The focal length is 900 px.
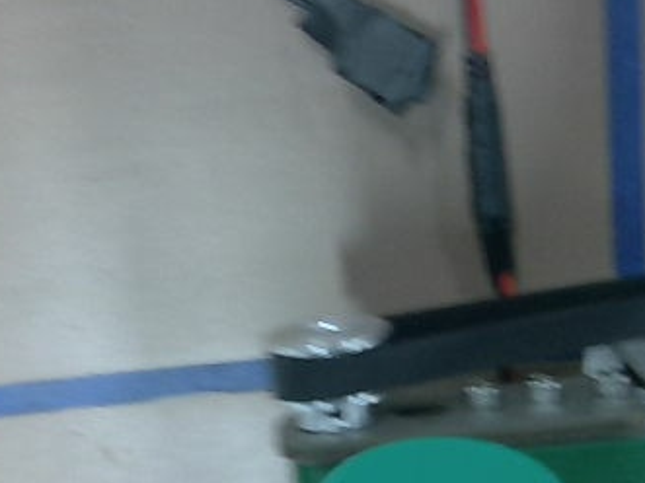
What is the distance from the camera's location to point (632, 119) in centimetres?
24.6

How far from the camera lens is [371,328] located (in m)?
0.199

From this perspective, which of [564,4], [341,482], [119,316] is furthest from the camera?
[119,316]

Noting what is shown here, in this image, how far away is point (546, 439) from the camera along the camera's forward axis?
0.188 m

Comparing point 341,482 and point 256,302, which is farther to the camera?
point 256,302

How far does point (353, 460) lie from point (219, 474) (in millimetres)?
125

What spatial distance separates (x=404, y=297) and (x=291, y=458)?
0.077 metres

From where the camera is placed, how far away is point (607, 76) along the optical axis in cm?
24.5

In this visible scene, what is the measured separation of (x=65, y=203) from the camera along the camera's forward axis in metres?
0.262

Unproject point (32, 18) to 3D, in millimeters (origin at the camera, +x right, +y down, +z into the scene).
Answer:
(-78, -59, 254)

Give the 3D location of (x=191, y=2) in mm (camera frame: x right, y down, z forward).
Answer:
(-35, -63, 250)

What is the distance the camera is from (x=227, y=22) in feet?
0.822

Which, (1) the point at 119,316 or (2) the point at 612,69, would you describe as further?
(1) the point at 119,316

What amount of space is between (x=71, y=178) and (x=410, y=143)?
0.095 meters

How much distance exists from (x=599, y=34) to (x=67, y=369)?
178mm

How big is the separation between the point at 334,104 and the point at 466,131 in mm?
37

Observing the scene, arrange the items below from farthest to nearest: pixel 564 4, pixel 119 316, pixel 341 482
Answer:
pixel 119 316 > pixel 564 4 > pixel 341 482

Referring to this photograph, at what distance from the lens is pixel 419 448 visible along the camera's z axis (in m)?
0.159

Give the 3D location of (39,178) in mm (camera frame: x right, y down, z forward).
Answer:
(-79, -17, 261)

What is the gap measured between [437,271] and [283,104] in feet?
0.208

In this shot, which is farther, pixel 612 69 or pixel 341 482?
pixel 612 69

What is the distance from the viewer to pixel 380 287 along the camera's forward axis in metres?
0.259

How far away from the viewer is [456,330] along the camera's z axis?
7.71 inches
